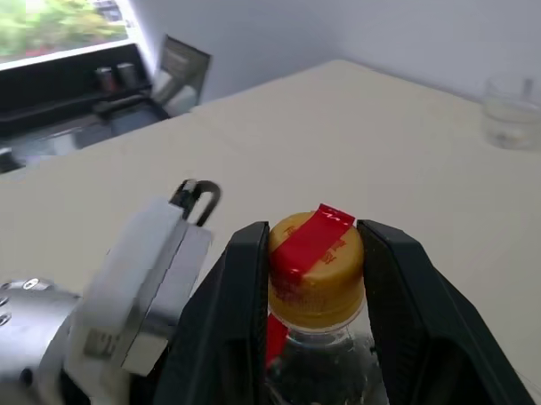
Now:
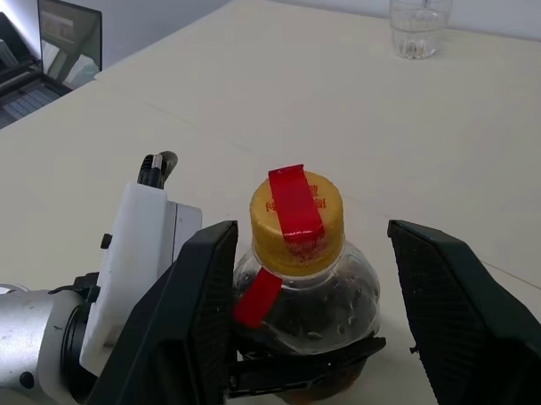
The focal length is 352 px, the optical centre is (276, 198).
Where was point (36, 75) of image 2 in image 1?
[144, 98]
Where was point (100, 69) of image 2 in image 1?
[196, 103]
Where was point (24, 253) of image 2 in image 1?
[84, 255]
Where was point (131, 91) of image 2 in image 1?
[216, 128]
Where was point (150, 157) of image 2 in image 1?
moved
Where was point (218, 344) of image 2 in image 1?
on the gripper
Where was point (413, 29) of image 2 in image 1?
[506, 118]
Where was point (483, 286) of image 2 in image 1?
on the gripper
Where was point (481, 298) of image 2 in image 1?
on the gripper
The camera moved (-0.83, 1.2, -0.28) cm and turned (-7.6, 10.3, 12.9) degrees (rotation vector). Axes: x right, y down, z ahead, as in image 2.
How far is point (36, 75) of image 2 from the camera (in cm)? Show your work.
Same point in image 1: (144, 98)
Lens distortion: small
Corrected for the turn = (144, 98) rotated by (7.6, -10.3, -12.9) degrees = (29, 78)
Disparity in x = 29 - 36 = -7 px, too small to triangulate
Estimated depth ≈ 96.6 cm
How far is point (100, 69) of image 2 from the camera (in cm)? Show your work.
Same point in image 1: (196, 103)
Lens distortion: small
Corrected for the turn = (196, 103) rotated by (7.6, -10.3, -12.9) degrees = (93, 73)
Disparity in x = 93 - 100 = -7 px, too small to triangulate
Estimated depth ≈ 86.1 cm
